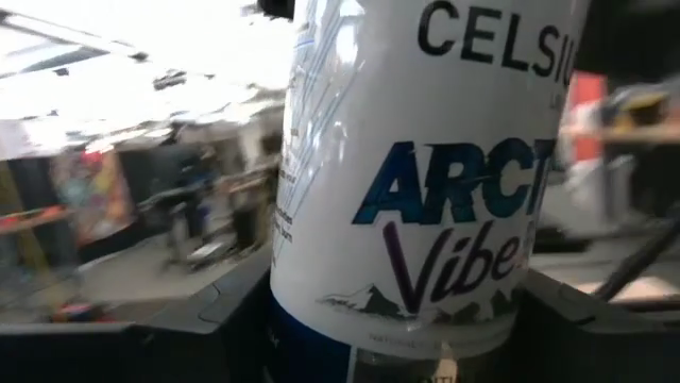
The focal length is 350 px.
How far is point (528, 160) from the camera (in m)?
0.063
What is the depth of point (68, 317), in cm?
233.4
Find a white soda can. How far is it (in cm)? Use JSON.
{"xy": [430, 79], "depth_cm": 5.8}
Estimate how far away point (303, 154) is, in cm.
6.8
